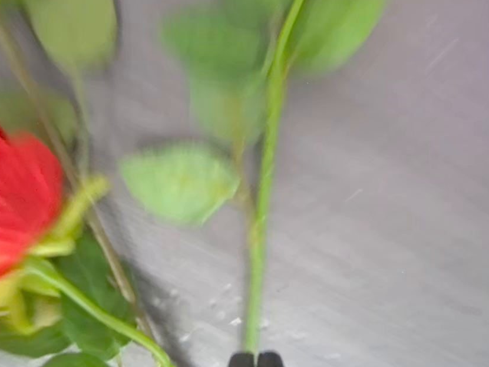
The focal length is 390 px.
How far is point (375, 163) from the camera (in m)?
0.198
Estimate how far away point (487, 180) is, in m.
0.208
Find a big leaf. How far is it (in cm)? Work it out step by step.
Location: (179, 179)
Endpoints: (134, 197), (236, 171)
Size in the image = sqrt((236 - 134)^2 + (197 - 171)^2) = 105 px
Actual size: about 4.6 cm
Depth = focal length * actual size / size in the image = 390 * 4.6 / 105 = 17.1 cm
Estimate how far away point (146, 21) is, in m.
0.181
